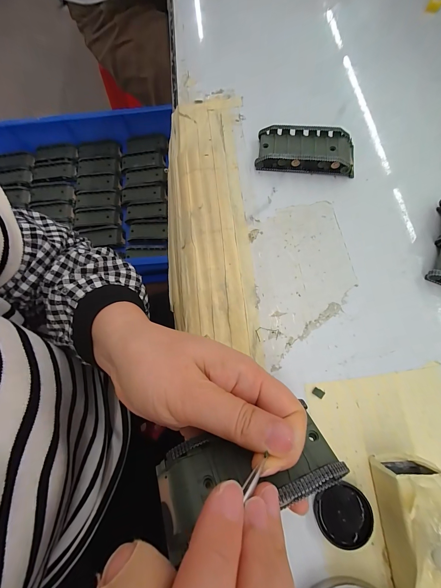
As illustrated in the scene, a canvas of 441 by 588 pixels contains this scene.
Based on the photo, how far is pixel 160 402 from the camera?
5.01 inches

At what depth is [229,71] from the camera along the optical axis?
0.543 metres

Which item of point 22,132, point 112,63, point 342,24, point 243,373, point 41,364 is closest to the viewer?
point 243,373

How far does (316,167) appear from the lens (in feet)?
0.820

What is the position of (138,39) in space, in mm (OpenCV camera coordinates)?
(-219, -678, 669)

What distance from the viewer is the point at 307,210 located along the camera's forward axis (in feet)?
0.805

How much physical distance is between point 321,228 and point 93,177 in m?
0.524

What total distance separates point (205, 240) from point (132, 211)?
0.364m

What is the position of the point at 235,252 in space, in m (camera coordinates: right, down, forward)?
(0.013, -0.038, 0.231)

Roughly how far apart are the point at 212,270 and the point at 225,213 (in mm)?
60

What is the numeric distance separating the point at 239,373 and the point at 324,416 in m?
0.095

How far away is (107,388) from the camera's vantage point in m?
0.324

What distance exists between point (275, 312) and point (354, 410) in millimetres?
94

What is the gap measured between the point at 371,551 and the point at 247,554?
0.147 m

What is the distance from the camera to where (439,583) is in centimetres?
13.4

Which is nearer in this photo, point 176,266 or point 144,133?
point 176,266

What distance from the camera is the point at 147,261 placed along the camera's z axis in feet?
1.390

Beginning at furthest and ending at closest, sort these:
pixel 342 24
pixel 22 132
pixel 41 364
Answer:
pixel 22 132 > pixel 342 24 > pixel 41 364

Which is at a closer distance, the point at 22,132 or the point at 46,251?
the point at 46,251

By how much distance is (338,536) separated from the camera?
165 millimetres

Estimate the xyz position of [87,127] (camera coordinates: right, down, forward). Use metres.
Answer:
(-0.289, -0.362, 0.545)

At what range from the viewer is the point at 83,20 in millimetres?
682

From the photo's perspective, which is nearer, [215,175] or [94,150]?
[215,175]
